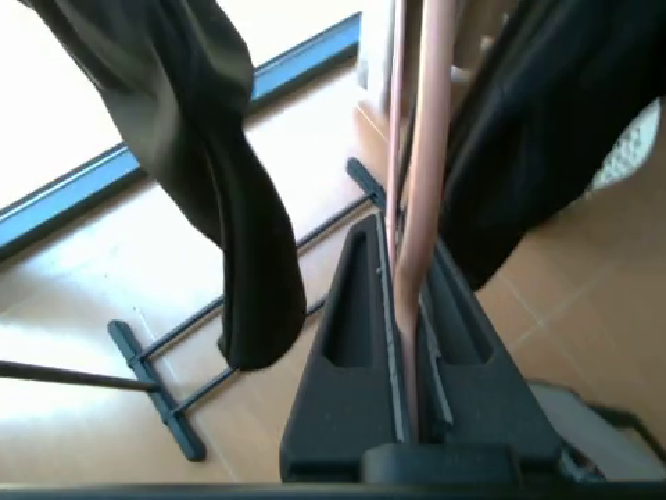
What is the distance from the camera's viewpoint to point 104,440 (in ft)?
3.548

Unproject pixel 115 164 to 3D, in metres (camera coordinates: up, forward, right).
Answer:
(0.240, 1.301, -0.609)

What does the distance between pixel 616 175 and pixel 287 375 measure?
898 mm

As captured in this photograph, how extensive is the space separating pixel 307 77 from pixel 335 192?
1.326 feet

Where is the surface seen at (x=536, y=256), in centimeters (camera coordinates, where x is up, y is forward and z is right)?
(-1.7, 117.6, 54.4)

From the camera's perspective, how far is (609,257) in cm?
116.0

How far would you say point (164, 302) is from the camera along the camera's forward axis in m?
1.190

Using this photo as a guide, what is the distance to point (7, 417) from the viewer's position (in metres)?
1.117

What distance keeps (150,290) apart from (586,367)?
1117 millimetres

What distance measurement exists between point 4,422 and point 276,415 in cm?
65.2

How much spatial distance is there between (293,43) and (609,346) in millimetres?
1243

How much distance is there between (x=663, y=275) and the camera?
113.0 cm

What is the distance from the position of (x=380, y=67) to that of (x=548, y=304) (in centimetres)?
76.7

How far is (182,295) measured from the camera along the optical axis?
119.4 centimetres

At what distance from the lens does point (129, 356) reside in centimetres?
113.3

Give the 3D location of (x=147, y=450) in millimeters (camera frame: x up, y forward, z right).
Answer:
(-467, 1066, -429)

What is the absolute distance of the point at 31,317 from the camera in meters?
1.202

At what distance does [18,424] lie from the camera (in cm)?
111.0
